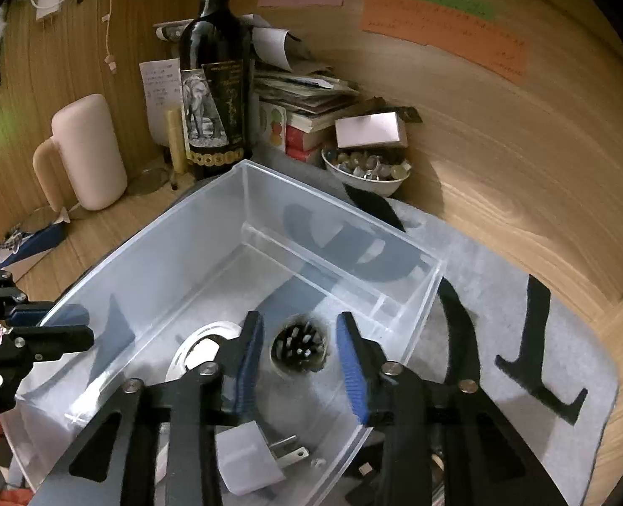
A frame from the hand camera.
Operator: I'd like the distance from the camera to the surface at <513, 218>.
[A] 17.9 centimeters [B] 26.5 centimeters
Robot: [B] 26.5 centimeters
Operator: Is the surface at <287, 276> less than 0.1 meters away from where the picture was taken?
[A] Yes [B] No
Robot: [B] No
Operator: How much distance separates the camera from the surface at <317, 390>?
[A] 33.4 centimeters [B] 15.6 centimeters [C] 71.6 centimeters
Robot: [B] 15.6 centimeters
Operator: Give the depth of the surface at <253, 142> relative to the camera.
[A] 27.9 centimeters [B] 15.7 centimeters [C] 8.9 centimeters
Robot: [A] 27.9 centimeters
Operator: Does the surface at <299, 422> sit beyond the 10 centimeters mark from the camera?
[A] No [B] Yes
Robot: [B] Yes
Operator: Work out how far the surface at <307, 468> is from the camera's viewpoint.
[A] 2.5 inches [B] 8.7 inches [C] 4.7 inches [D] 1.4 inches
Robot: [C] 4.7 inches
